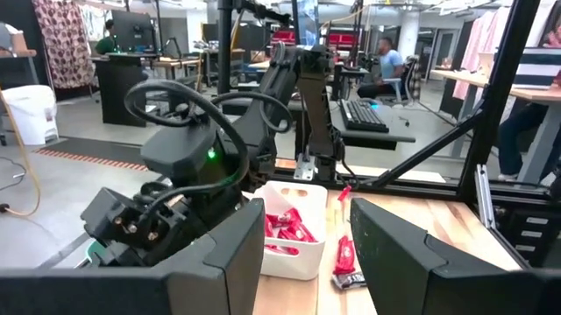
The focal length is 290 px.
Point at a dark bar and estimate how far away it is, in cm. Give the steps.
Location: (482, 140)
Edge pixels: (483, 95), (505, 102)
Apparent span = √((505 − 483)² + (102 − 95)²) = 23 px
Real span ≈ 4.7 cm
Depth = focal length × real span ÷ apparent span = 290 × 4.7 ÷ 23 = 59.3 cm
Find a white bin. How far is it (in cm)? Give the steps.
Location: (30, 99)
Edge pixels: (25, 85), (46, 137)
Apparent span = √((46 − 25)² + (137 − 85)²) = 56 px
Real span ≈ 60.6 cm
Depth = focal length × real span ÷ apparent span = 290 × 60.6 ÷ 56 = 313.8 cm
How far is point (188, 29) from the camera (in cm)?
485.3
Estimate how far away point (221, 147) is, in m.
0.289
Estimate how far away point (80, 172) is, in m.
2.674
